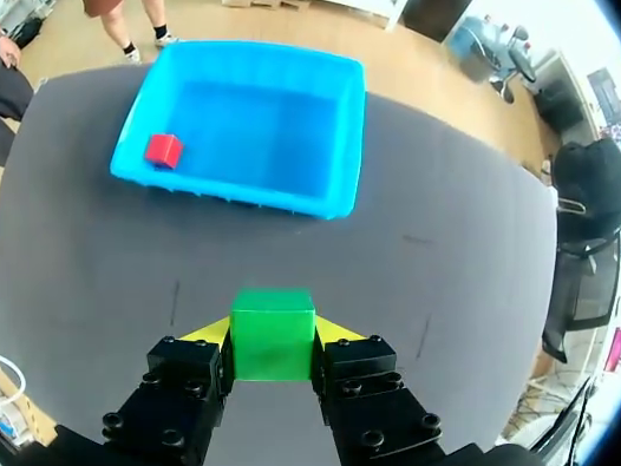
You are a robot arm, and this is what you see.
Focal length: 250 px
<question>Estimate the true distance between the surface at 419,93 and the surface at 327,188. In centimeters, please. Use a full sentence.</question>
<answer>The actual distance between the surface at 419,93 and the surface at 327,188 is close to 124.8 centimeters.</answer>
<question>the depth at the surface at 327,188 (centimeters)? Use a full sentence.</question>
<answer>The range from the camera to the surface at 327,188 is 26.8 centimeters.</answer>
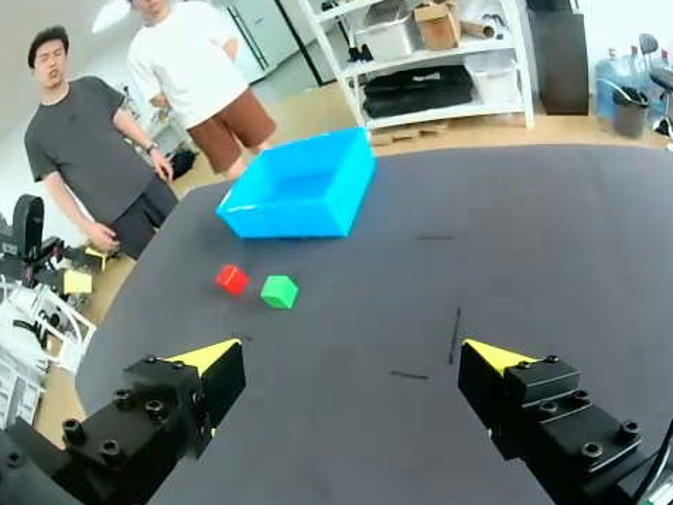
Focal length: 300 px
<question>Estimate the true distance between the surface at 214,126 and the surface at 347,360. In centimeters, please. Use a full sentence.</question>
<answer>The actual distance between the surface at 214,126 and the surface at 347,360 is close to 107.4 centimeters.</answer>
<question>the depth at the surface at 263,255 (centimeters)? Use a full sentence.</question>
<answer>The range from the camera to the surface at 263,255 is 46.2 centimeters.</answer>
